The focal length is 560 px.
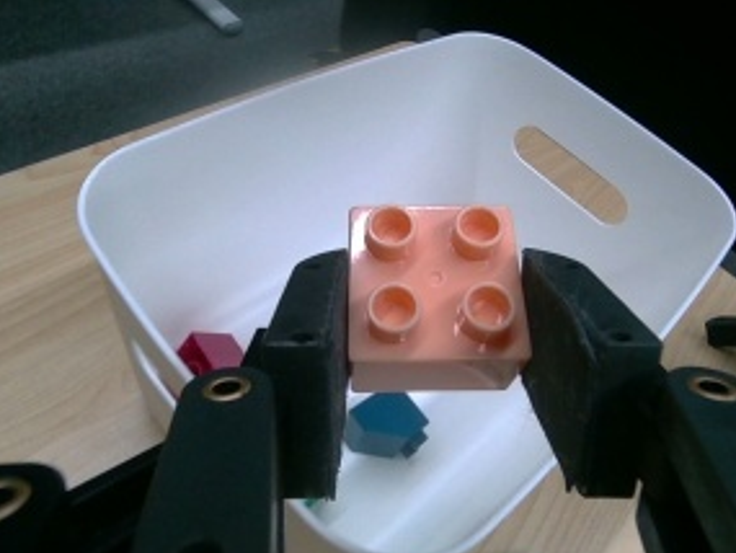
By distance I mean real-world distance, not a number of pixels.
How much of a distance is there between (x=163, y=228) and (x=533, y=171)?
220 mm

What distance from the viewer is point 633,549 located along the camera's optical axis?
0.307 m

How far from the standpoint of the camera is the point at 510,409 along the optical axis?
0.336 metres

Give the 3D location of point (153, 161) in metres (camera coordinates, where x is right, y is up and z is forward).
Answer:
(-0.082, 0.044, 0.216)

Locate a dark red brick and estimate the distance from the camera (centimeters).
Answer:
(207, 350), 28.8 centimeters

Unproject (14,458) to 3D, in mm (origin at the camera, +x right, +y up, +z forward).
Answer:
(-170, -87, 273)

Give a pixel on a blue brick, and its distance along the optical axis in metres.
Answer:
(388, 422), 0.282 metres

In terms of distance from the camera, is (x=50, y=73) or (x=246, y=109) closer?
(x=246, y=109)

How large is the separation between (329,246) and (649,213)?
0.192m

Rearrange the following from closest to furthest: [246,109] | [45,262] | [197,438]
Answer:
[197,438] < [246,109] < [45,262]

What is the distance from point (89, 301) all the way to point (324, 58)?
1472 mm

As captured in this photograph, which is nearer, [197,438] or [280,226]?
[197,438]

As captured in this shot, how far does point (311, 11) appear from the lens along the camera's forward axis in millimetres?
1795

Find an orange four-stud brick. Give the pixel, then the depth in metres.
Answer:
[432, 295], 0.102 metres

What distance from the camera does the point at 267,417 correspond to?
0.212 ft

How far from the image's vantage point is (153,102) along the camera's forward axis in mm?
1390

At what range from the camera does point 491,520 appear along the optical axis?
0.150m

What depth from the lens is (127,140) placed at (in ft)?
1.355

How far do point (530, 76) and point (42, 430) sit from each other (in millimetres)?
320

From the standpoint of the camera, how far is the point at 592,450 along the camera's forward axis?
7.5 centimetres
